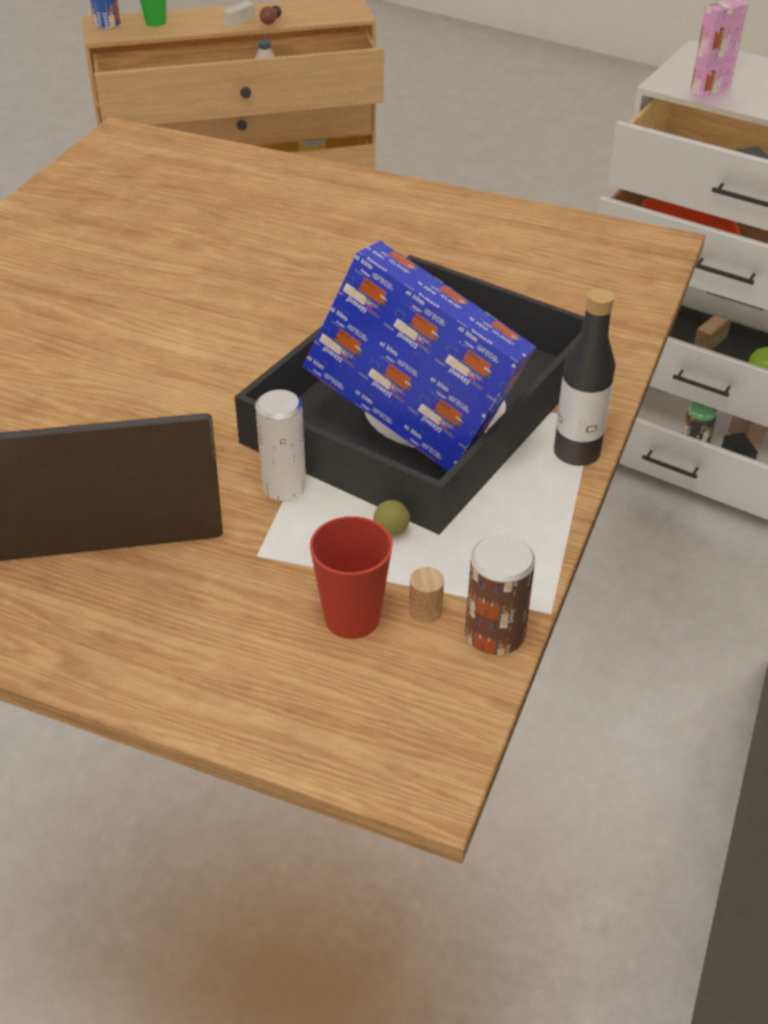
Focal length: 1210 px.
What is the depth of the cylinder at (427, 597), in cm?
132.0
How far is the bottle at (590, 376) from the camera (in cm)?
145.7
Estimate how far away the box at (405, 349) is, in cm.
143.2
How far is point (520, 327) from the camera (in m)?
1.677
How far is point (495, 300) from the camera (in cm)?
167.5
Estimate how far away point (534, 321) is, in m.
1.657
